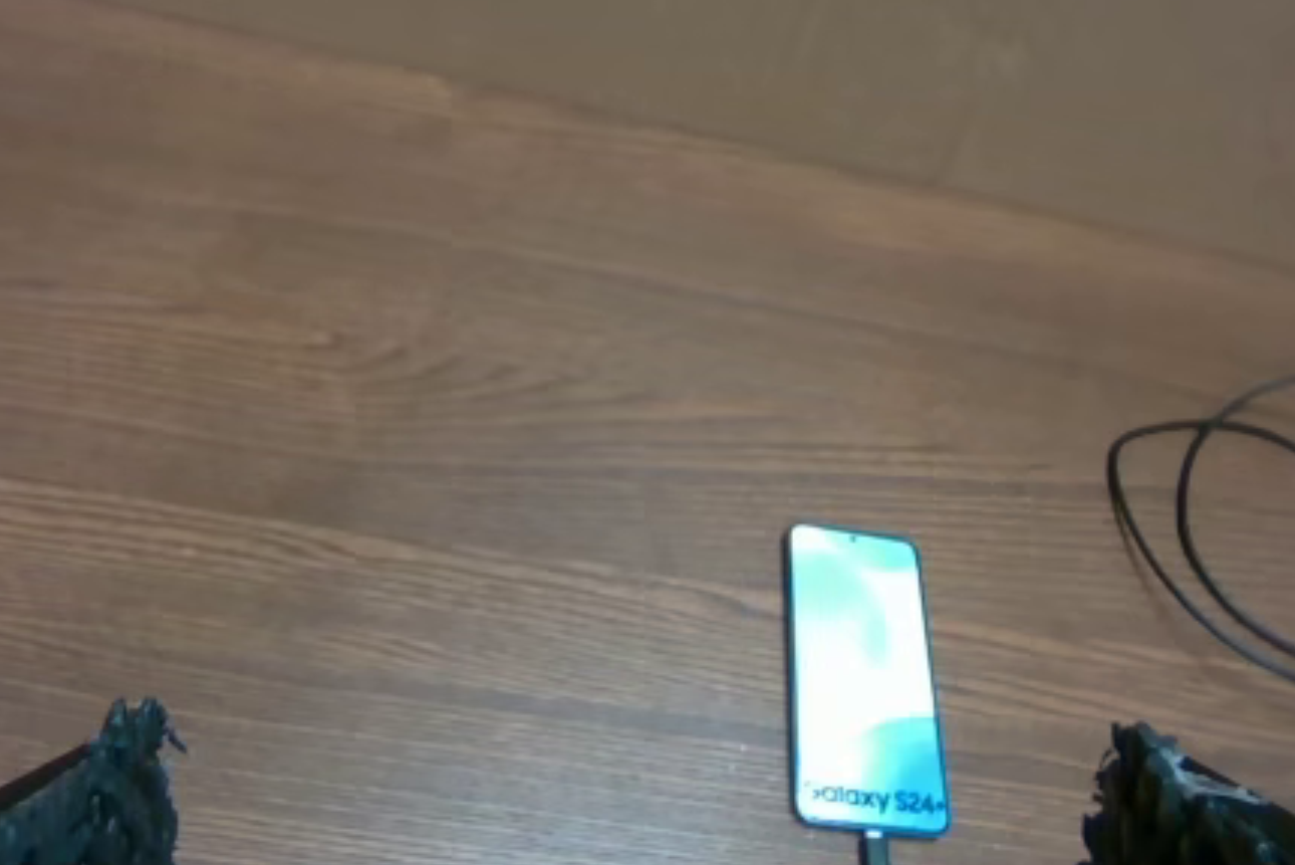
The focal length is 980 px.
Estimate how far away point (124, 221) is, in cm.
55.5
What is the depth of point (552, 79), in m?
0.698
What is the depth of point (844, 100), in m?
0.703
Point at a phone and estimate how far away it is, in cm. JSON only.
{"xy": [868, 745], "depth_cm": 46.7}
